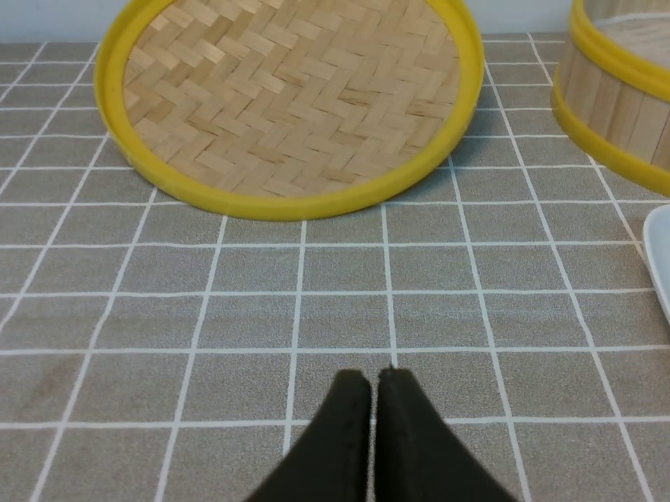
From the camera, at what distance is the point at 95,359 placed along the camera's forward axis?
298 mm

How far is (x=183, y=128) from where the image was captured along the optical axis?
0.42 metres

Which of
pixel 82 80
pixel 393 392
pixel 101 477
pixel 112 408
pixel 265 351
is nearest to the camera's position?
pixel 393 392

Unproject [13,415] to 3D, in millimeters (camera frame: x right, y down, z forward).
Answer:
(-137, 70, 275)

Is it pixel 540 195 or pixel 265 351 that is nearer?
pixel 265 351

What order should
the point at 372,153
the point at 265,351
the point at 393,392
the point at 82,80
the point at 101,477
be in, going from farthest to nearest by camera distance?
the point at 82,80, the point at 372,153, the point at 265,351, the point at 101,477, the point at 393,392

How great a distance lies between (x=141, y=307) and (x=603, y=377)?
0.741ft

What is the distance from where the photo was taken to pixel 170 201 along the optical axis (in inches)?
15.36

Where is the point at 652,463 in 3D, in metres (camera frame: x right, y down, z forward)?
(0.129, 0.086, 0.251)

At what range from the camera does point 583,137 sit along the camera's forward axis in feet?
1.39

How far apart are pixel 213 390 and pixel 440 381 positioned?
10.2cm

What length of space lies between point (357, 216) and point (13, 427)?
20.5 centimetres

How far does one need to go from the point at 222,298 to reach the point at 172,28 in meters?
0.24

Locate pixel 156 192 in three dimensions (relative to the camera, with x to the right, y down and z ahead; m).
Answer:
(-0.111, -0.036, 0.398)

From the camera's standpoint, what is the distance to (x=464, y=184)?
400 mm

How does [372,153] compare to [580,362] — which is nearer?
[580,362]

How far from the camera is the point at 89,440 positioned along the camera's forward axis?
266 mm

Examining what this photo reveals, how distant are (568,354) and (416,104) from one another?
205 mm

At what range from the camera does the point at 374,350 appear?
0.30 metres

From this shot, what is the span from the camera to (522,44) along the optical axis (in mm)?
554

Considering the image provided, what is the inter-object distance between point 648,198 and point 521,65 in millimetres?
190

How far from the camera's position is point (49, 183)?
40.7cm
